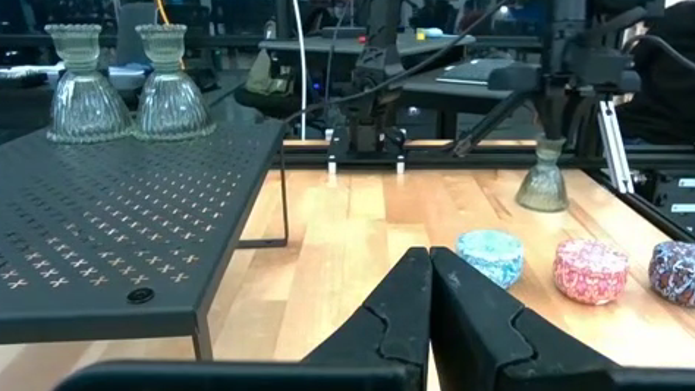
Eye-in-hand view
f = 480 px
In the photo, the pink holder at (x=590, y=265) is found to the right of the gripper.
The distance from the camera to the pink holder at (x=590, y=265) is 41cm.
